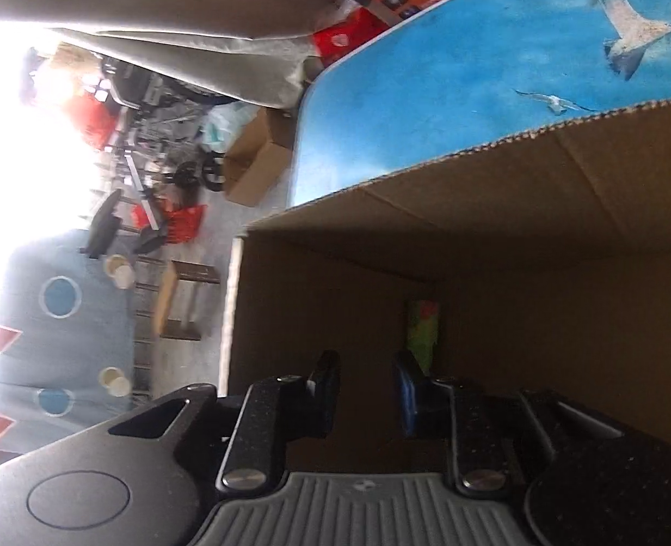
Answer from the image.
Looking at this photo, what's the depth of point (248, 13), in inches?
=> 37.9 inches
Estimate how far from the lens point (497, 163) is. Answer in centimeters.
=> 9.0 centimeters
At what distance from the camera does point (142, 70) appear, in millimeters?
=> 1342 millimeters
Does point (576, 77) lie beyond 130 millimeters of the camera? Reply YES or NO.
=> YES
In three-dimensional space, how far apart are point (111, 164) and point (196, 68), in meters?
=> 0.958 meters
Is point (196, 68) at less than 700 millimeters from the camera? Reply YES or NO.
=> NO
